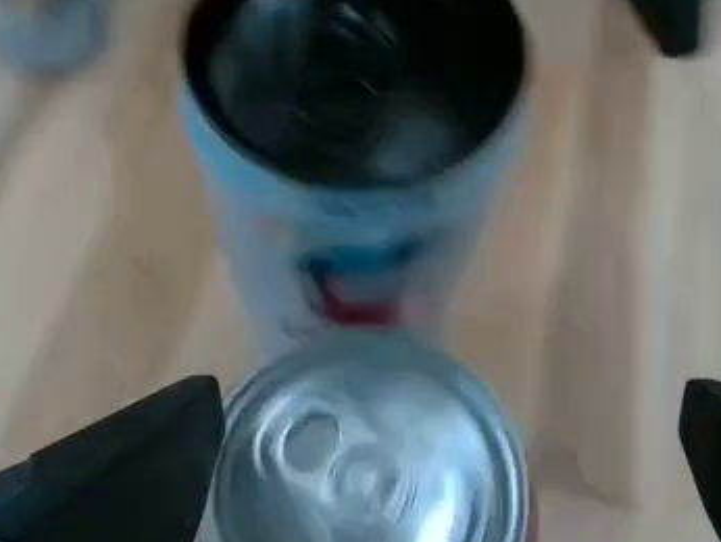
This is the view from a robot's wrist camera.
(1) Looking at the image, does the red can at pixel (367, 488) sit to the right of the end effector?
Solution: Nope.
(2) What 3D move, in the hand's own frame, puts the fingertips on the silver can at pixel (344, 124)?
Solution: Left 0.017 m, up 0.044 m, forward 0.009 m.
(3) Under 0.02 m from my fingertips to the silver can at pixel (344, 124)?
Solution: Nope.
